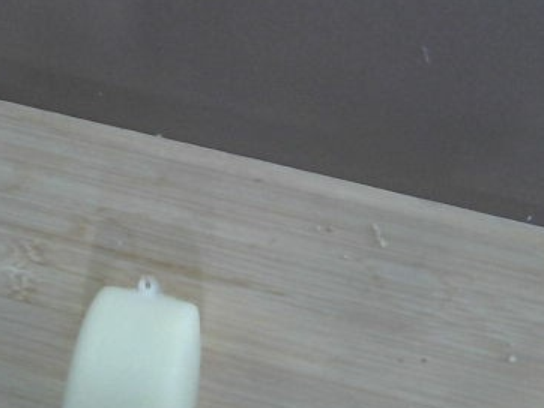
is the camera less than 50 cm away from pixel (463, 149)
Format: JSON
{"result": true}

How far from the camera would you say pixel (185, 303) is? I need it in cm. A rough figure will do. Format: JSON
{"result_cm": 22}

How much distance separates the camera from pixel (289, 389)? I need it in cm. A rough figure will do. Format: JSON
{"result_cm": 24}

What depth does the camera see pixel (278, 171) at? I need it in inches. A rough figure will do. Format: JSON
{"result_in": 9}

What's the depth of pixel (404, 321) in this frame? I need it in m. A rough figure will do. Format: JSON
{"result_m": 0.23}

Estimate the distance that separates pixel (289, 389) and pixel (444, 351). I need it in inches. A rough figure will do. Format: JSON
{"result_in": 2}

